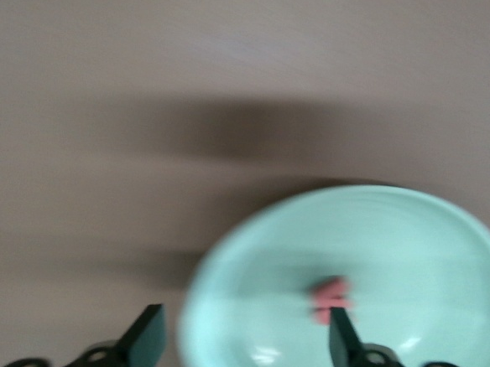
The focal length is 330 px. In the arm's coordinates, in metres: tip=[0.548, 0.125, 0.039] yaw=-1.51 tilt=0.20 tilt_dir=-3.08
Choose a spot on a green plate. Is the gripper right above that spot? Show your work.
Green plate: pixel (436, 240)
Spot straight below the gripper: (252, 277)
Error right in the image ≈ 0.109 m
Error up in the image ≈ 0.025 m
Image right, in the arm's axes = (cos(yaw), sin(yaw)) = (cos(-1.51), sin(-1.51)) = (0.061, -0.998)
Image up, in the arm's axes = (-sin(yaw), cos(yaw)) = (0.998, 0.061)
Move = error right × image right + error up × image up = 0.109 × (0.061, -0.998) + 0.025 × (0.998, 0.061) = (0.032, -0.107) m
New position = tip + move = (0.548, 0.125) + (0.032, -0.107) = (0.580, 0.018) m
Distance to move = √(0.032² + (-0.107)²) = 0.112 m
Lined up (within 0.02 m)? 0.112 ≥ 0.02, so no
